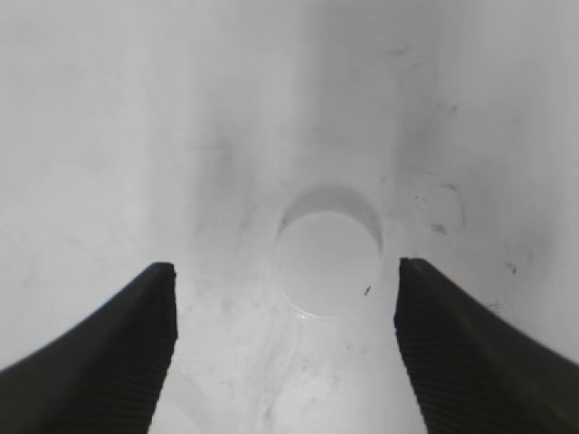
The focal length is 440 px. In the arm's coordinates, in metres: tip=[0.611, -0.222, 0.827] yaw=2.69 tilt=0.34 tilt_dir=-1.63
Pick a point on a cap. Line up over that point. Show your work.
Cap: at (327, 262)
Spot straight below the gripper: (300, 257)
Gap right in the image ≈ 0.010 m
Gap up in the image ≈ -0.002 m
Image right, in the arm's axes = (cos(yaw), sin(yaw)) = (cos(2.69), sin(2.69)) = (-0.900, 0.436)
Image up, in the arm's axes = (-sin(yaw), cos(yaw)) = (-0.436, -0.900)
Move = gap right × image right + gap up × image up = 0.010 × (-0.900, 0.436) + (-0.002) × (-0.436, -0.900) = (-0.008, 0.006) m
New position = tip + move = (0.611, -0.222) + (-0.008, 0.006) = (0.603, -0.216) m
Length of the move = √((-0.008)² + 0.006²) = 0.010 m
Lined up already (within 0.02 m)? 0.010 < 0.02, so yes
